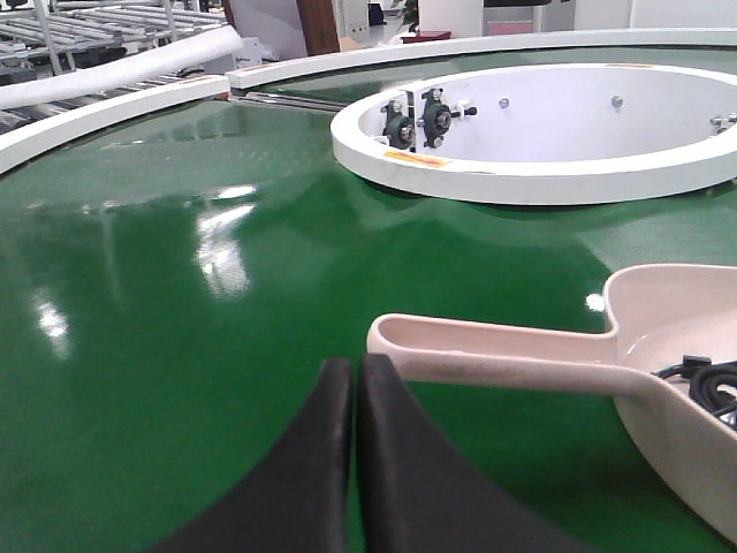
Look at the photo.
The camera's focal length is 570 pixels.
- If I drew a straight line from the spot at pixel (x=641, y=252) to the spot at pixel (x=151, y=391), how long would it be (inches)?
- The 3D distance between the spot at pixel (x=641, y=252) and the spot at pixel (x=151, y=391) comes to 15.7 in.
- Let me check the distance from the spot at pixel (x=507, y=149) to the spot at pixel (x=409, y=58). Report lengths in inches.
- distance from the spot at pixel (x=507, y=149) to the spot at pixel (x=409, y=58) is roughly 22.6 in
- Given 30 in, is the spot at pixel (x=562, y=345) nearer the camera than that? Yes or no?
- Yes.
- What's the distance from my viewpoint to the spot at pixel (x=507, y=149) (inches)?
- The camera sees the spot at pixel (x=507, y=149) at a depth of 44.4 in.
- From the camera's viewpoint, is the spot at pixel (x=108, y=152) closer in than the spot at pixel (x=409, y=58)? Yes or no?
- Yes.
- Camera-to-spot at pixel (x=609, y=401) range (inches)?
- Judging by eye, the spot at pixel (x=609, y=401) is 12.8 in from the camera.
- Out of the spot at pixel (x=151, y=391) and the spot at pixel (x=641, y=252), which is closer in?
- Looking at the spot at pixel (x=151, y=391) and the spot at pixel (x=641, y=252), the camera sits closer to the spot at pixel (x=151, y=391).
